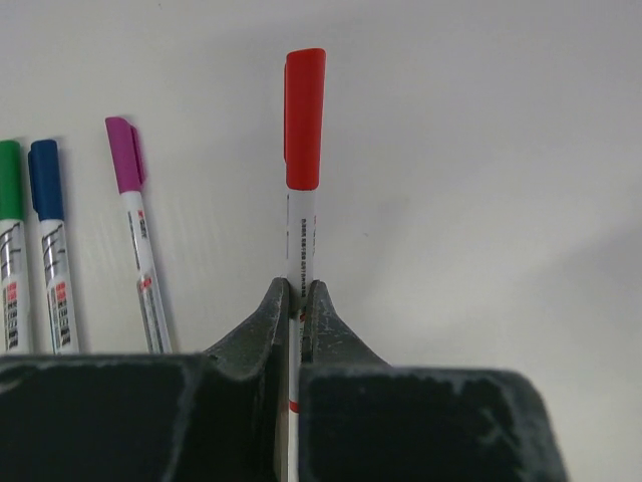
Identify the one closer to the camera: the red cap at (304, 117) or the purple pen at (140, 242).
Answer: the red cap
So how far away from us is the red pen at (302, 235) in this picture?
Answer: 135 mm
Find the distance between the spot at pixel (344, 147) and the camera.
Answer: 248 mm
How far do you reckon the purple pen at (140, 242) is from the red pen at (302, 235)?
Answer: 113 mm
For this image, determine the depth of the spot at pixel (241, 139).
Answer: 232 mm
closer to camera: the spot at pixel (371, 235) or the spot at pixel (120, 326)?
Answer: the spot at pixel (120, 326)
